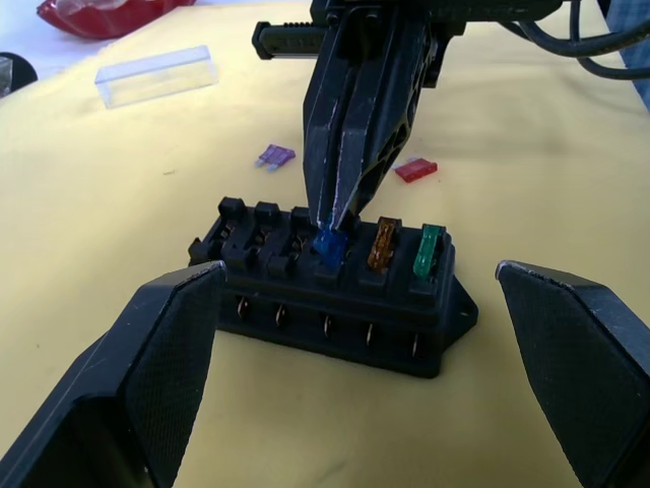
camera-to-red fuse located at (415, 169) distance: 8.6 inches
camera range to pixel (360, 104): 4.9 inches
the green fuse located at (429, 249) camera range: 5.0 inches
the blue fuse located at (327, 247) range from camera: 5.2 inches
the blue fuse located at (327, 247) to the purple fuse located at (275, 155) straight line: 5.2 inches
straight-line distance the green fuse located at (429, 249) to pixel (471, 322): 1.5 inches
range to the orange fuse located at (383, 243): 5.1 inches
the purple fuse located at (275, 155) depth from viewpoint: 9.9 inches
